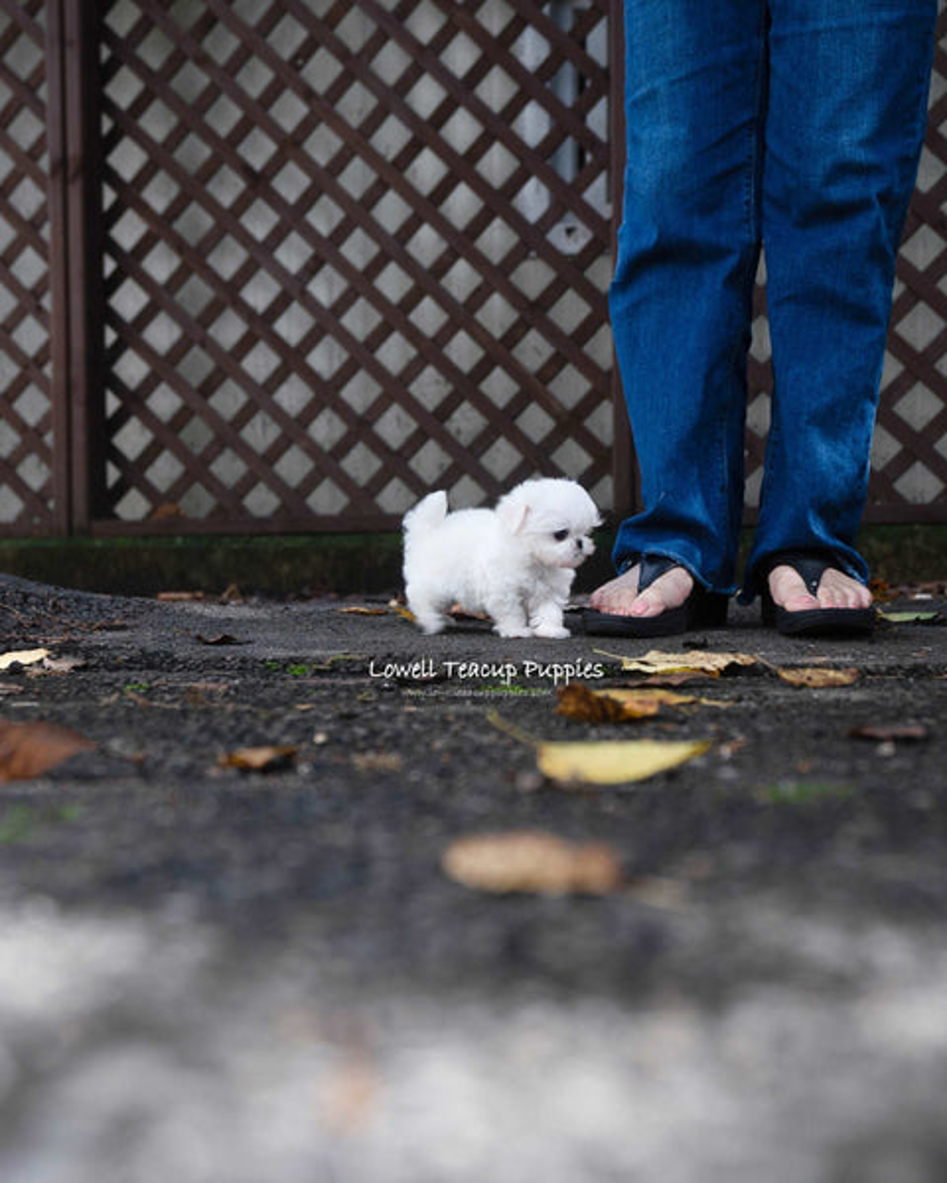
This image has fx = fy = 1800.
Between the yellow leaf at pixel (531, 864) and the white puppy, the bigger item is the white puppy.
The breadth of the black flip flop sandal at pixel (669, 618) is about 8 cm.
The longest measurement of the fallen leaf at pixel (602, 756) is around 14 cm.
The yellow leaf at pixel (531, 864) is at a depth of 98 cm.
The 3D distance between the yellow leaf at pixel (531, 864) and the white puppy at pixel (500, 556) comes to 92 cm.
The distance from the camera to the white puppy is 189 cm.
